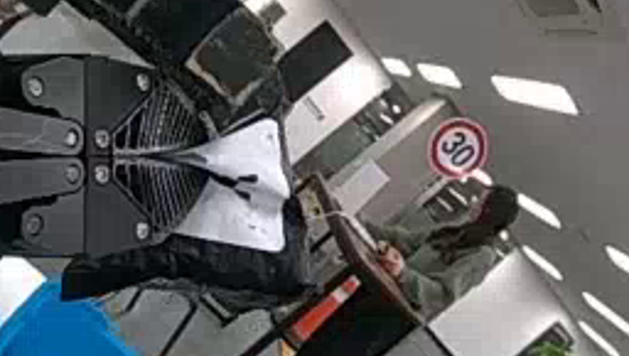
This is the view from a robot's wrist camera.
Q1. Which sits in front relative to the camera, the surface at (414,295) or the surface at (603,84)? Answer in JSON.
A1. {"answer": "surface at (414,295)"}

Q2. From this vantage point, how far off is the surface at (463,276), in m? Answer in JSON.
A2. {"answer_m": 2.28}

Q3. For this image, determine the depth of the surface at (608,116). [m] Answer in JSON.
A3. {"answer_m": 3.43}

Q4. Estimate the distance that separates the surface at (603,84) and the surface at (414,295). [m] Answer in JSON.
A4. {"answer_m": 2.07}

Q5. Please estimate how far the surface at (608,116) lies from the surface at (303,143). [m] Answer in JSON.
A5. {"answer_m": 4.33}

